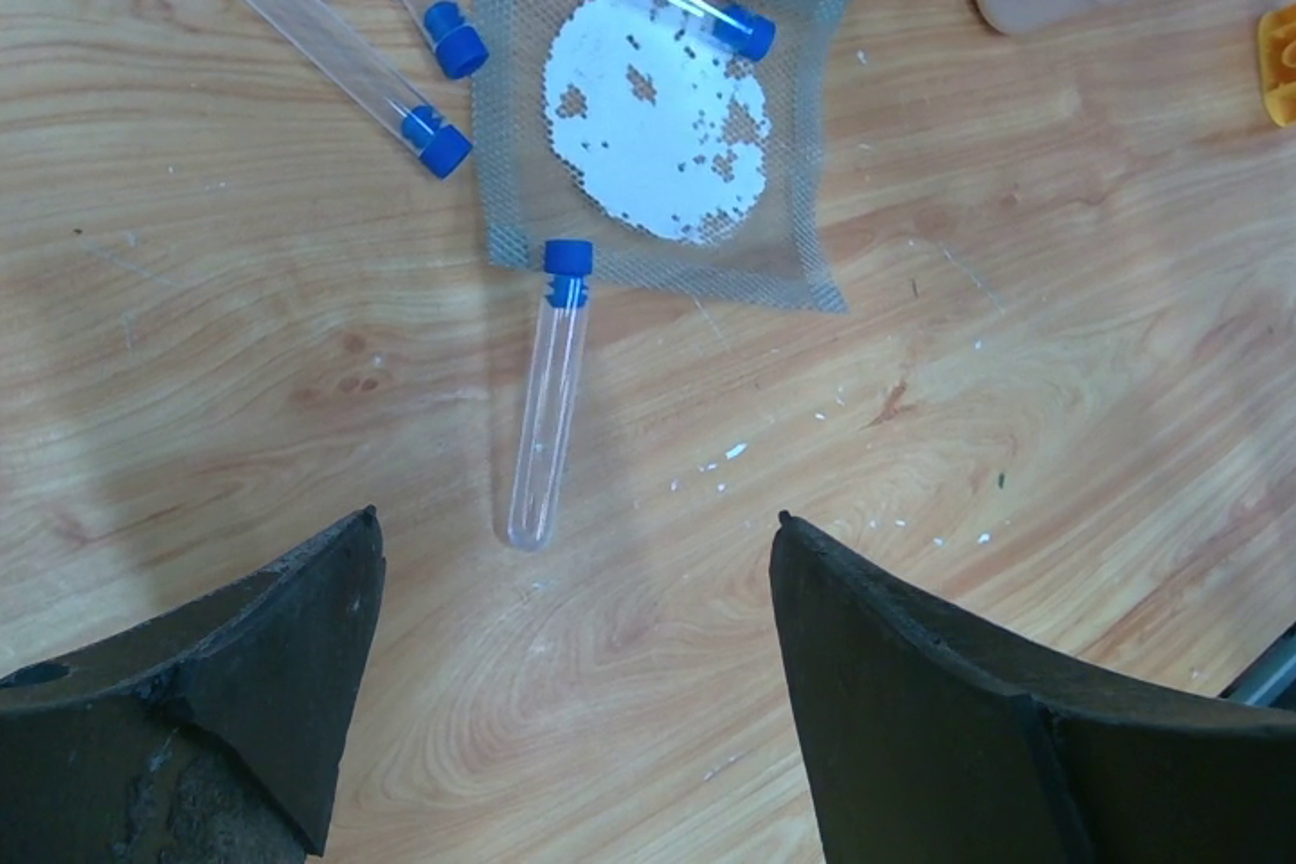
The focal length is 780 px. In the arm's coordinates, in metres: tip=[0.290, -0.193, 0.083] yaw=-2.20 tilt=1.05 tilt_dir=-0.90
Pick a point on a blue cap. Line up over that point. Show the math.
Blue cap: pixel (747, 36)
Spot straight below the gripper: (466, 523)
Gap right in the image ≈ 0.086 m
Gap up in the image ≈ 0.159 m
Image right, in the arm's axes = (cos(yaw), sin(yaw)) = (cos(-2.20), sin(-2.20)) = (-0.589, -0.808)
Image up, in the arm's axes = (-sin(yaw), cos(yaw)) = (0.808, -0.589)
Move = gap right × image right + gap up × image up = 0.086 × (-0.589, -0.808) + 0.159 × (0.808, -0.589) = (0.078, -0.163) m
Goal = tip + move = (0.290, -0.193) + (0.078, -0.163) = (0.368, -0.356) m
Distance to move = √(0.078² + (-0.163)²) = 0.181 m
Lined up to begin with (within 0.02 m)? 0.181 ≥ 0.02, so no
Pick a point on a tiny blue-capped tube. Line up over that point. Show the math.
Tiny blue-capped tube: pixel (371, 76)
Spot straight below the gripper: (466, 523)
Gap right in the image ≈ -0.031 m
Gap up in the image ≈ 0.119 m
Image right, in the arm's axes = (cos(yaw), sin(yaw)) = (cos(-2.20), sin(-2.20)) = (-0.589, -0.808)
Image up, in the arm's axes = (-sin(yaw), cos(yaw)) = (0.808, -0.589)
Move = gap right × image right + gap up × image up = -0.031 × (-0.589, -0.808) + 0.119 × (0.808, -0.589) = (0.114, -0.045) m
Goal = tip + move = (0.290, -0.193) + (0.114, -0.045) = (0.404, -0.238) m
Distance to move = √(0.114² + (-0.045)²) = 0.123 m
Lined up to begin with (within 0.02 m)? 0.123 ≥ 0.02, so no
